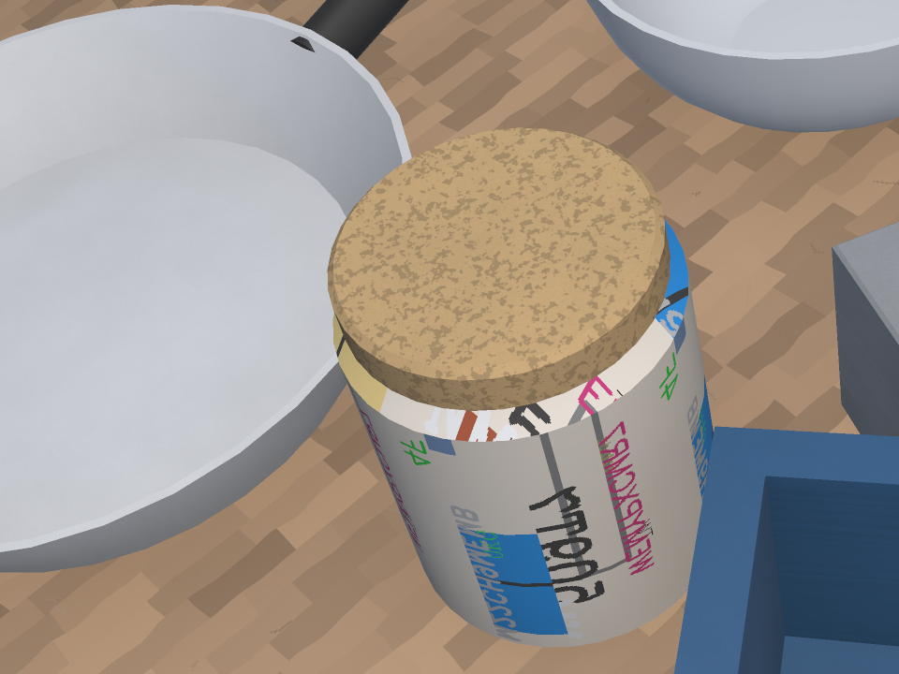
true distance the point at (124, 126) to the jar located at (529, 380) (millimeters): 307
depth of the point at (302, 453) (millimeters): 516
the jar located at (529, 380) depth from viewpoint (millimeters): 367
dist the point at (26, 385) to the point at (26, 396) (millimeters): 5
